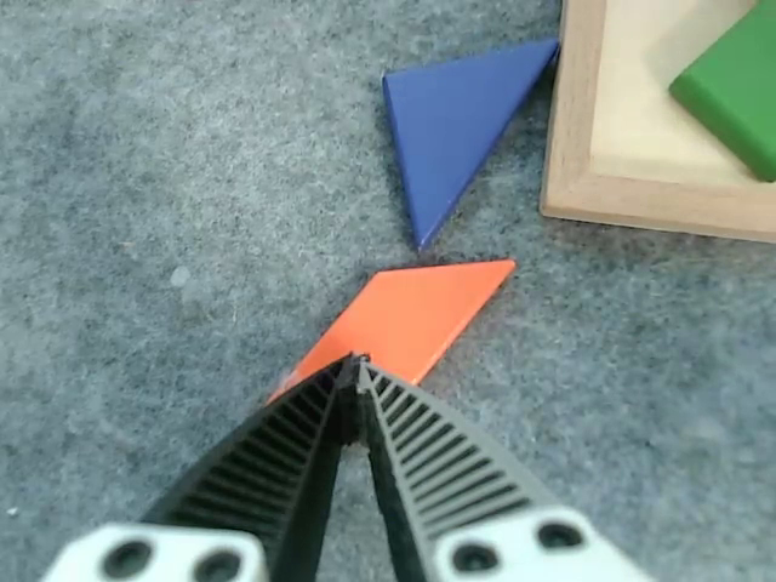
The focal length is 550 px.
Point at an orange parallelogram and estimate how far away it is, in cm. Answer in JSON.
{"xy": [405, 318], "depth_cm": 13.2}
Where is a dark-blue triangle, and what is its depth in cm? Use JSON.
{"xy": [451, 109], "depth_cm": 14.0}
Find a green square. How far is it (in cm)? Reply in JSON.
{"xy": [725, 87], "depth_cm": 13.1}
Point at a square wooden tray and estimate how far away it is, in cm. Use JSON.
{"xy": [632, 160], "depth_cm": 13.9}
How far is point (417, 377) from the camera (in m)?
0.13
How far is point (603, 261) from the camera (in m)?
0.14
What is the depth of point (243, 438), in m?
0.10
